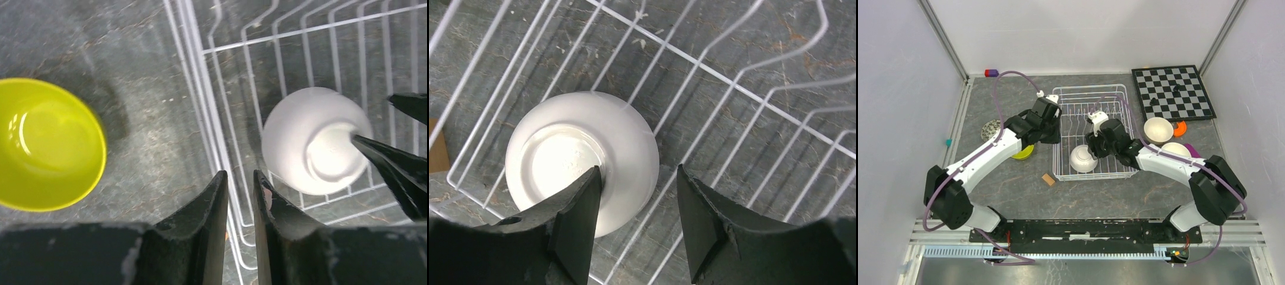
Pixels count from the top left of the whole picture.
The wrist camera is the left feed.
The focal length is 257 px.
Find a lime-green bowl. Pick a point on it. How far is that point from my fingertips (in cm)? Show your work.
Where the fingertips would meet: pixel (239, 175), depth ≈ 14.9 cm
Lime-green bowl: pixel (41, 143), depth ≈ 24.7 cm
Forward = object depth - fingertip depth = 24.7 - 14.9 = 9.8 cm
Right of the fingertips ≈ -19.4 cm
Down from the fingertips ≈ -1.8 cm
Straight-line distance = sqrt(forward^2 + right^2 + down^2) = sqrt(9.8^2 + (-19.4)^2 + (-1.8)^2) = 21.8 cm
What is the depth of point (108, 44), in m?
0.245
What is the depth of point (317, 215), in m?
0.330
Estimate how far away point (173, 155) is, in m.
0.281
